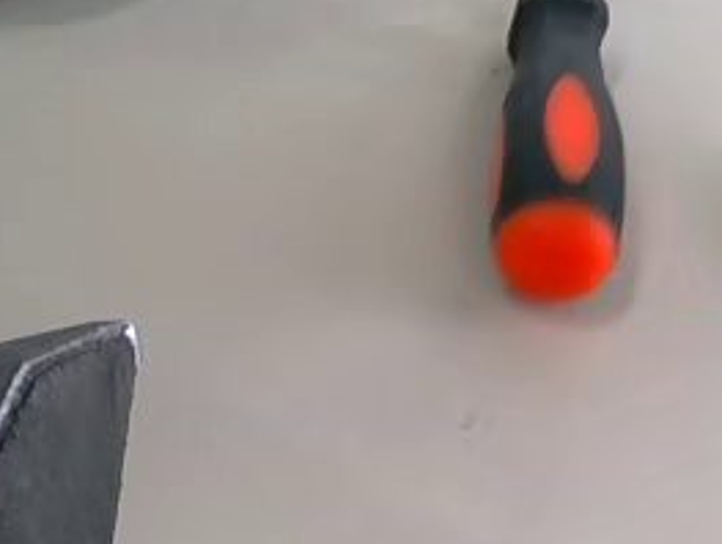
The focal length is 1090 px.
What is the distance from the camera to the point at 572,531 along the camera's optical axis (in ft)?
0.559

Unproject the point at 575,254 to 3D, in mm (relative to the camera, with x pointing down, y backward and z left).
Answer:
(-3, -199, -39)

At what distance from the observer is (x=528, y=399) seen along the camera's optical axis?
0.191 m

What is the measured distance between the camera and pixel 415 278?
0.209 metres

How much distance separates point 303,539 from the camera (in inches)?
6.41

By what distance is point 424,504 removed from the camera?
0.171 m

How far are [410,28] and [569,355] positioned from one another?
0.351 feet

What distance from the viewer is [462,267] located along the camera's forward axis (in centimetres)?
21.3

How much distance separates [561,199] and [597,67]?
5.0 centimetres

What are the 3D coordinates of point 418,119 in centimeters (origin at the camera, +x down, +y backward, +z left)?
(-3.4, -24.5, -1.3)

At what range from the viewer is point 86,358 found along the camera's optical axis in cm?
8.9

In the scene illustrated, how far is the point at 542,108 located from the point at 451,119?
33 mm

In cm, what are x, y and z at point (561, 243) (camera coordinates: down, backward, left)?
(-0.5, -19.8, -3.7)

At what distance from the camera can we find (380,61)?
0.260m

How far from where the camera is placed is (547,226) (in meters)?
0.198
